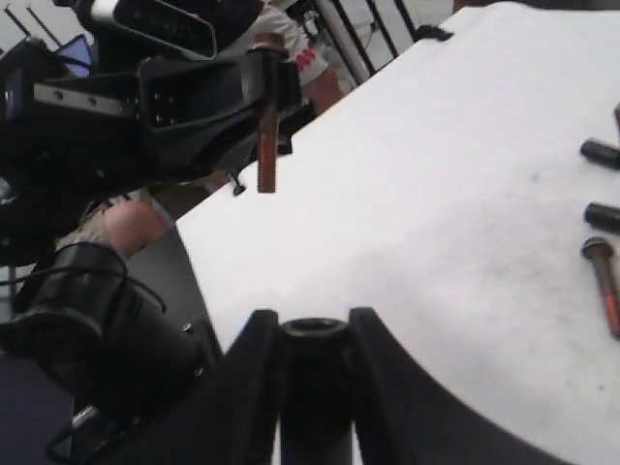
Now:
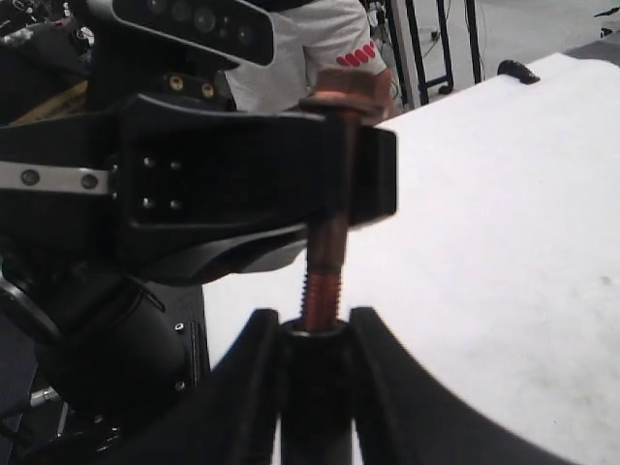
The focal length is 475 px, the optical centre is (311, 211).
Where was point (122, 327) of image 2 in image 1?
[132, 331]
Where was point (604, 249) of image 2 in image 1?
[531, 153]
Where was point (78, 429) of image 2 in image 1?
[119, 435]
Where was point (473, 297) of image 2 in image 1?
[431, 225]
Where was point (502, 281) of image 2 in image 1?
[452, 205]
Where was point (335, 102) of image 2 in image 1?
moved
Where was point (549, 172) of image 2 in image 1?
[477, 106]
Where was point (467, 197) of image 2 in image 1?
[412, 147]
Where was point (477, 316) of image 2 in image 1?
[436, 239]
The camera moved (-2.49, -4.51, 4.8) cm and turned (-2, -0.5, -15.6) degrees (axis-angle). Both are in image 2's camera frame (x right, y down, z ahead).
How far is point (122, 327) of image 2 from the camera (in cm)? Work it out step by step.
Match in image 1: (132, 331)
Lens distortion: small
Without the rotation = (132, 331) rotated by (2, 0.5, 15.6) degrees = (115, 262)
Disparity in y = 262 - 327 = -65 px
Pixels from centre = 262 - 211 = 51 px
Depth = (focal length * move down - pixels from centre * move ahead) / disparity = (475 * (-4.51) - 51 * 4.8) / (-65) = (-2142.25 - 244.8) / (-65) = -2387.05 / (-65) = 36.7 cm
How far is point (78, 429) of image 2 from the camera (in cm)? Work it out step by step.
Match in image 1: (119, 435)
Lens distortion: small
Without the rotation = (119, 435) rotated by (2, 0.5, 15.6) degrees = (76, 357)
Disparity in y = 357 - 429 = -72 px
Pixels from centre = 357 - 211 = 146 px
Depth = (focal length * move down - pixels from centre * move ahead) / disparity = (475 * (-4.51) - 146 * 4.8) / (-72) = (-2142.25 - 700.8) / (-72) = -2843.05 / (-72) = 39.5 cm
